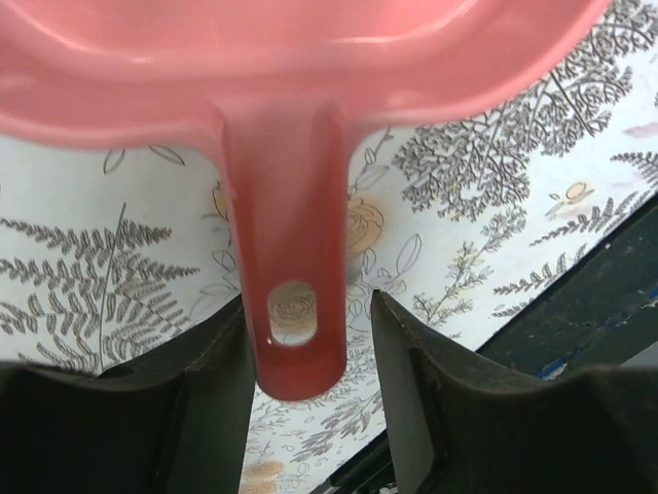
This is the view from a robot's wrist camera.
the pink dustpan lateral displacement relative to the gripper	left 1 cm
range to the handle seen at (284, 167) from gripper tips	6 cm
